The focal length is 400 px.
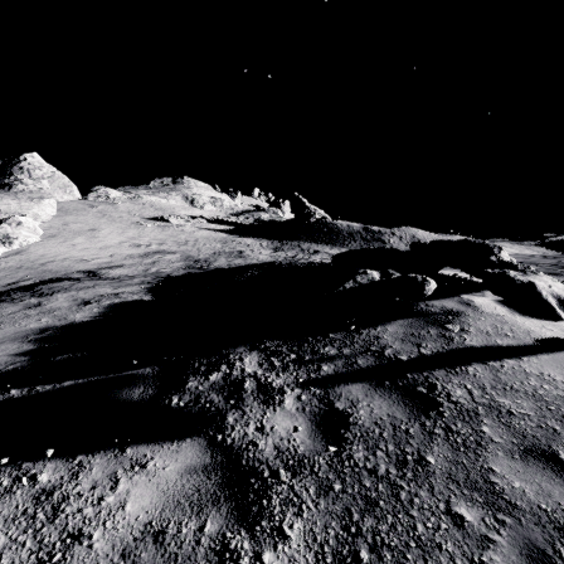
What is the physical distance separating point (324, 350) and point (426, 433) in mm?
2044

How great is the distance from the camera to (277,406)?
14.4 feet

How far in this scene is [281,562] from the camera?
2681 mm

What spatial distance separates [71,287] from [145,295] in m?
2.39

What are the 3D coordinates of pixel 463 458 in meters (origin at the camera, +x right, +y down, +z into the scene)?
(1.65, 1.61, 3.40)

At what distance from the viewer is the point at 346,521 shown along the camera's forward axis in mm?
2969

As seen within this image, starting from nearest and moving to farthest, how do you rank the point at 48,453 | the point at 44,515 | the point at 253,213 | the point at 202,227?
the point at 48,453, the point at 44,515, the point at 202,227, the point at 253,213

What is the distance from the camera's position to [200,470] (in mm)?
3450

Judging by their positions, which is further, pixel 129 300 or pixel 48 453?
pixel 129 300

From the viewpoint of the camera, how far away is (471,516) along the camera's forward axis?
2855 mm

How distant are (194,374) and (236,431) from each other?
1150mm

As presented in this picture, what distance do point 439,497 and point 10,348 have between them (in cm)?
651

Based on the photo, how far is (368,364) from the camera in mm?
5091

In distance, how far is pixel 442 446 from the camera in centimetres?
358

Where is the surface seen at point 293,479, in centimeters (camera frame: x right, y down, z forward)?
(11, 171, 339)

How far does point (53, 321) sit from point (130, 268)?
44.4ft

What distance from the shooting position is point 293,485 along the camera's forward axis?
3329 mm

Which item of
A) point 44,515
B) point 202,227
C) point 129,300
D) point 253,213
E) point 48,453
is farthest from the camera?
point 253,213

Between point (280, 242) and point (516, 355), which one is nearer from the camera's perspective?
point (516, 355)

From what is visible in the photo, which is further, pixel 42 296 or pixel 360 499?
pixel 42 296

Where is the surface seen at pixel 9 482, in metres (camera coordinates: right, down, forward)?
(-2.06, 1.55, 3.25)

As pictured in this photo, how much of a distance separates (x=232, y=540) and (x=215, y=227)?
43064mm

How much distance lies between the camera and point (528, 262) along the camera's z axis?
2166cm
